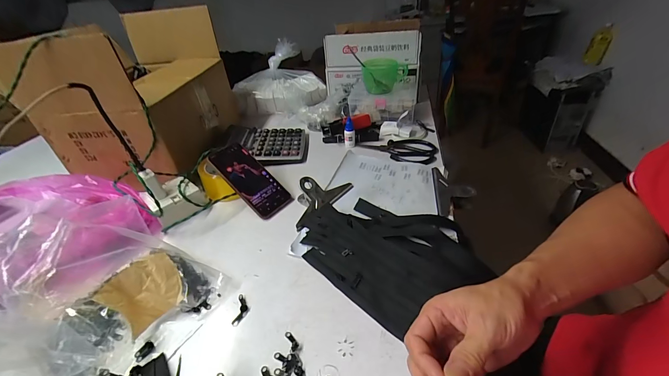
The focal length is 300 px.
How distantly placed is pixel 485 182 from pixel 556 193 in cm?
39.8

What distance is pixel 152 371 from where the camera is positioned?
1.147 feet

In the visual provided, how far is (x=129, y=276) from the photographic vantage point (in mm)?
392

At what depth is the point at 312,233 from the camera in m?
0.496

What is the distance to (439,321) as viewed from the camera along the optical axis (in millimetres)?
277

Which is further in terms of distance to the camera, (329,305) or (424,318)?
(329,305)

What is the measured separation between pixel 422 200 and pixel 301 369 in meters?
0.336

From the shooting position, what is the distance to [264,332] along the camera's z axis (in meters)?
0.380

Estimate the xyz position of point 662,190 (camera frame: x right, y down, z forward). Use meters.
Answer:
(0.333, 0.003, 0.309)

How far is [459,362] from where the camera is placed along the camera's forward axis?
9.56 inches

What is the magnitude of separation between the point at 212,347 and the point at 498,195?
2.043 meters

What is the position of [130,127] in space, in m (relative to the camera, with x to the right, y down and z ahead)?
(-0.372, -0.111, 0.556)

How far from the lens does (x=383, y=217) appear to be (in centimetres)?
50.9

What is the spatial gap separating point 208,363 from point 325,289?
0.162 meters

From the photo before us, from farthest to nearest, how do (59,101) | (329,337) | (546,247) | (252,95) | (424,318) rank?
(252,95), (59,101), (329,337), (546,247), (424,318)

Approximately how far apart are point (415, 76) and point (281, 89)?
0.396 metres

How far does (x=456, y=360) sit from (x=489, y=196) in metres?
2.001

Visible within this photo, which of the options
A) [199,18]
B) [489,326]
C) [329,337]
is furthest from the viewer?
[199,18]

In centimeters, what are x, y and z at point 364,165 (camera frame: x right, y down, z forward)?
(6.4, -4.9, 65.4)

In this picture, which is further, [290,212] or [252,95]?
[252,95]

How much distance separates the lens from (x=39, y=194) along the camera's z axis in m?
0.588

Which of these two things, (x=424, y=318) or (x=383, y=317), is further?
(x=383, y=317)

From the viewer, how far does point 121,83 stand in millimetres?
502
